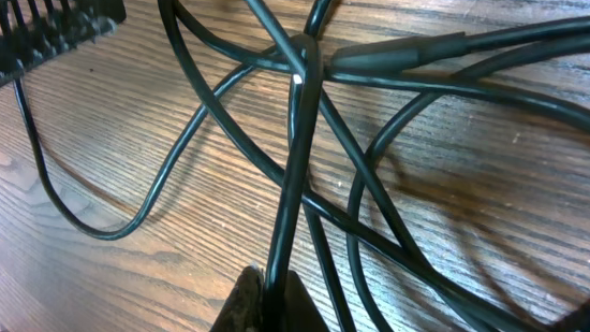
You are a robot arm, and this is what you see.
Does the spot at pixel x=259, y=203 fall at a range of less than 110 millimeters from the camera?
nope
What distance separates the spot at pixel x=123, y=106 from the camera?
181 millimeters
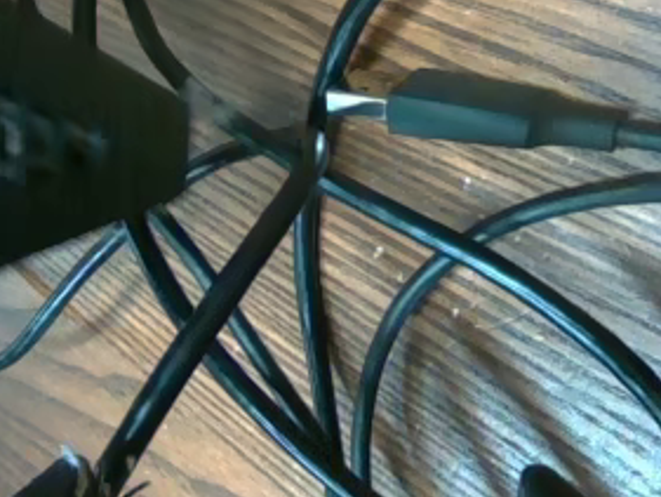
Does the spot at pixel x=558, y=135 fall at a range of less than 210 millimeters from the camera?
yep
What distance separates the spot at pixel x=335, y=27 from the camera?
149 millimeters
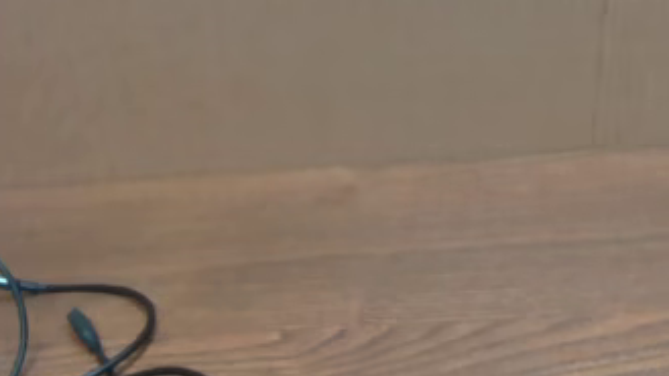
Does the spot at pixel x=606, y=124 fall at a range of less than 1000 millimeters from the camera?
yep
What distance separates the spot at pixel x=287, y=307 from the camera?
429 millimeters
